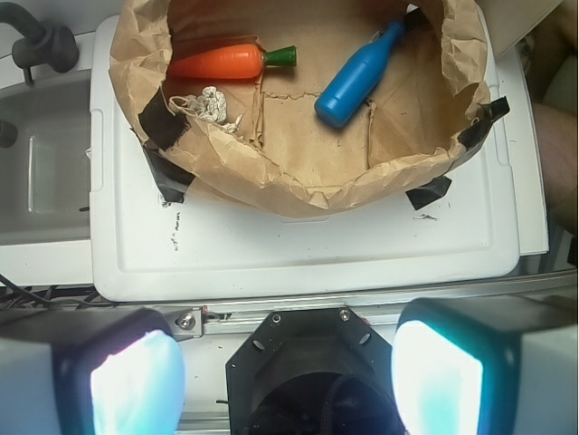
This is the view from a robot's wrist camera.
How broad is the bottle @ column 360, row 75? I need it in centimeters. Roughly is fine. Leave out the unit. 3
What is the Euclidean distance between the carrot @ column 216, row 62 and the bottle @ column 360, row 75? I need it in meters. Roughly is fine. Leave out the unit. 0.13
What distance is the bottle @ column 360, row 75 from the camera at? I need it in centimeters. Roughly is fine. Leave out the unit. 26
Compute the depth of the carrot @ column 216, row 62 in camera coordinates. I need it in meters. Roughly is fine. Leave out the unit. 0.27
